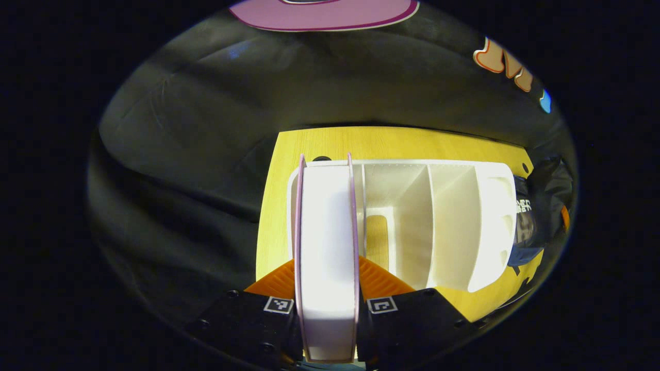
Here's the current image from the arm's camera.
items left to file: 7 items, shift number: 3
What is the distance between the camera and pixel (x=230, y=270) (centimetres)? 40.7 centimeters
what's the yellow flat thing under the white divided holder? a table
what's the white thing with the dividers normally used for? holding and sorting things
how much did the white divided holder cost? can't tell from the photo
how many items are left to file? 7 items
